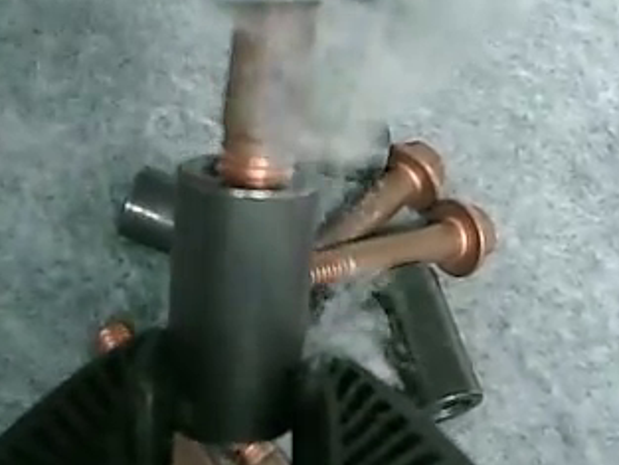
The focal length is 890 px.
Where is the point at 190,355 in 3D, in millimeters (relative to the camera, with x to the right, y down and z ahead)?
(-16, 16, 118)

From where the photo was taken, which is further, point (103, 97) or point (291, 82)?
point (103, 97)

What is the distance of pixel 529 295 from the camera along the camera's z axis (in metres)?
0.234

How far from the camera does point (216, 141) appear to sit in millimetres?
227

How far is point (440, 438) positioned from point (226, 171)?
0.139ft

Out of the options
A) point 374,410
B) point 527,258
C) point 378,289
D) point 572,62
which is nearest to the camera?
point 374,410

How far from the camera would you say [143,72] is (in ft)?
0.758

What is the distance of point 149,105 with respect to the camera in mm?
226

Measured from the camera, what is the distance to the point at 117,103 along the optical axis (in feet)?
0.731

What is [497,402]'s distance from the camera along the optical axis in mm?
212

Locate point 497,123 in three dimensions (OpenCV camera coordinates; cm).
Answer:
(5.6, -3.3, 26.7)

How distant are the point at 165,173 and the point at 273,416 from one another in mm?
95

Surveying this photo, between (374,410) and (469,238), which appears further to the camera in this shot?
(469,238)

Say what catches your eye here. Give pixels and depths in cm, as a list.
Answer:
- loose bolts (418, 244): 21.3 cm

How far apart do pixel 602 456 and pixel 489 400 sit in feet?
0.096

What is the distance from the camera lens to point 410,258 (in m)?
0.212

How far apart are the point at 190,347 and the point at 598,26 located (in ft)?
0.806

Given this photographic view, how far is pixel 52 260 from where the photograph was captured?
0.194m
